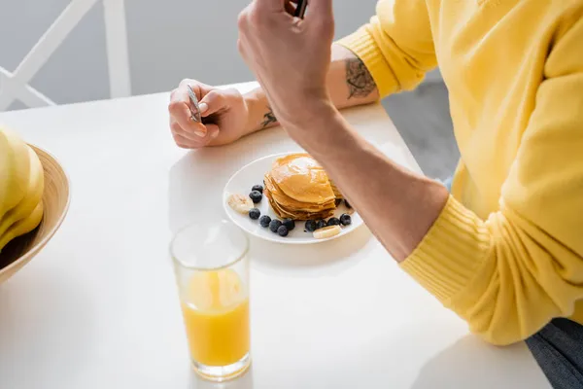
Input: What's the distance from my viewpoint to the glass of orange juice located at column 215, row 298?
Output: 101.4 cm
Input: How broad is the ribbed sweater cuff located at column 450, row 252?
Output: 6.6 cm
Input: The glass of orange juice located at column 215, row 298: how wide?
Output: 6.8 cm
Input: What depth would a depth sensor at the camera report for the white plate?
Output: 123.0 cm
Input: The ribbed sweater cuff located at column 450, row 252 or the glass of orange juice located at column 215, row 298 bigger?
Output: the glass of orange juice
